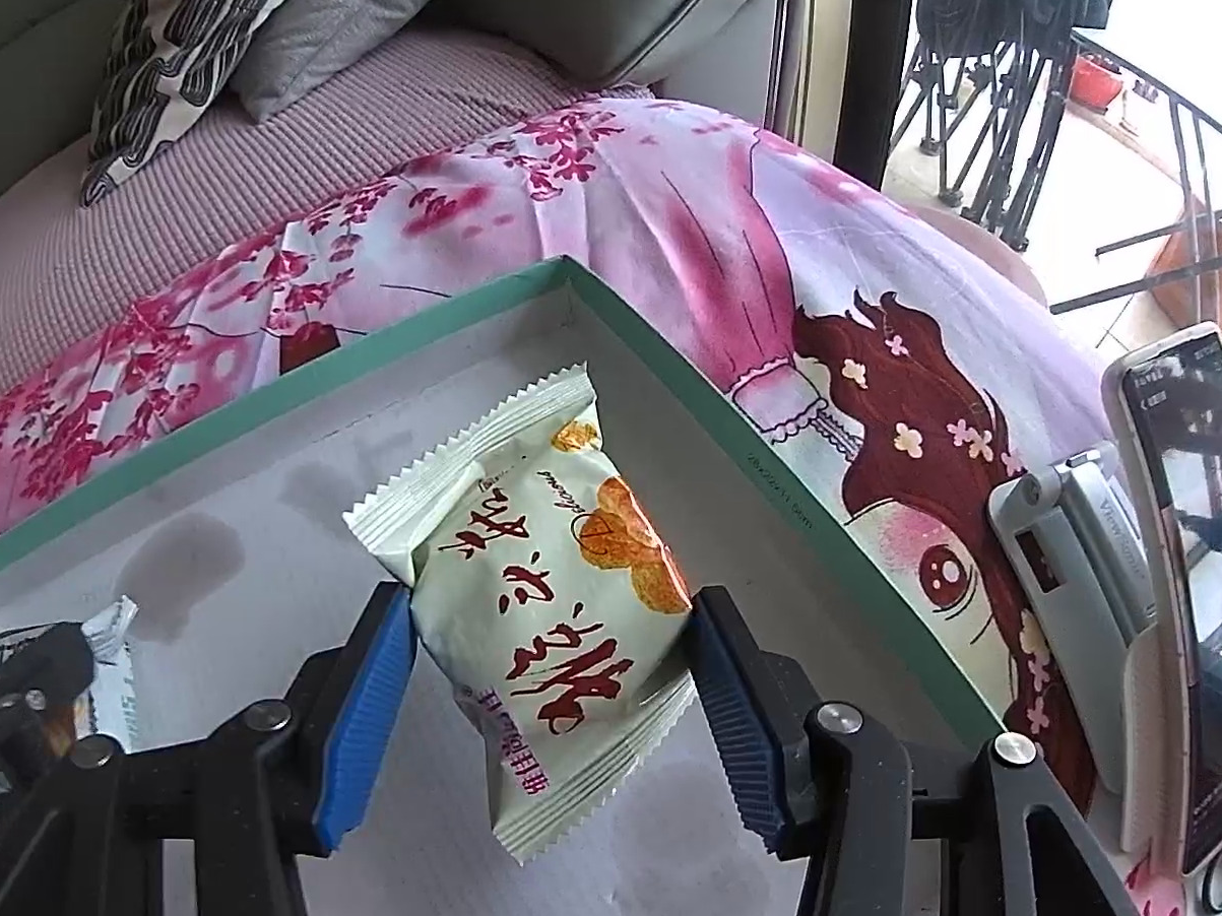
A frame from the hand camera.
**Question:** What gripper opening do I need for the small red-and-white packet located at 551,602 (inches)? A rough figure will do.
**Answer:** roughly 2 inches

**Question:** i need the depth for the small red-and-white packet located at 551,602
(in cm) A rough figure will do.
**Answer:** It's roughly 11 centimeters from the lens.

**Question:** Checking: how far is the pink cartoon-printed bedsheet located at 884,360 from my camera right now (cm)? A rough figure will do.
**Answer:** Approximately 20 centimeters.

